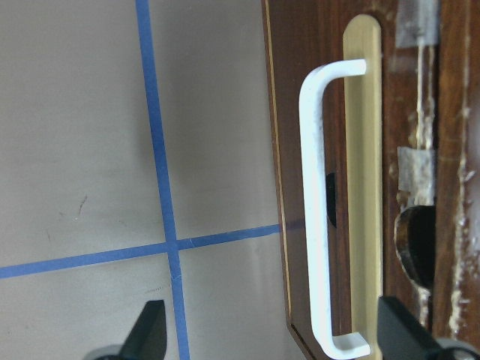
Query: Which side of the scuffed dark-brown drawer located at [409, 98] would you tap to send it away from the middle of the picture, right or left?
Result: Left.
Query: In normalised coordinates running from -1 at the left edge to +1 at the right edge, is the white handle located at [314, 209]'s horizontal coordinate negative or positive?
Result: Positive.
